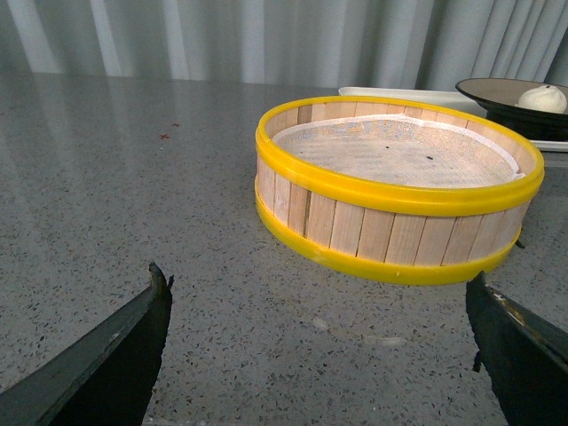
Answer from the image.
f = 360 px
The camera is 15.2 cm above the table.
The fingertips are 8.3 cm off the table.
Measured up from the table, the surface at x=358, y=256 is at 1.6 cm.
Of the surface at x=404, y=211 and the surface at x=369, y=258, the surface at x=404, y=211 is higher.
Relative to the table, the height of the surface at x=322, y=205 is 4.5 cm.
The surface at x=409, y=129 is 4.1 cm above the table.
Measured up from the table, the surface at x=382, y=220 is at 4.5 cm.
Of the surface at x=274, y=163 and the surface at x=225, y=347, the surface at x=225, y=347 is lower.
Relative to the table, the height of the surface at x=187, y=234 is 0.0 cm.
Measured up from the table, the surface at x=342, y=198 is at 5.5 cm.
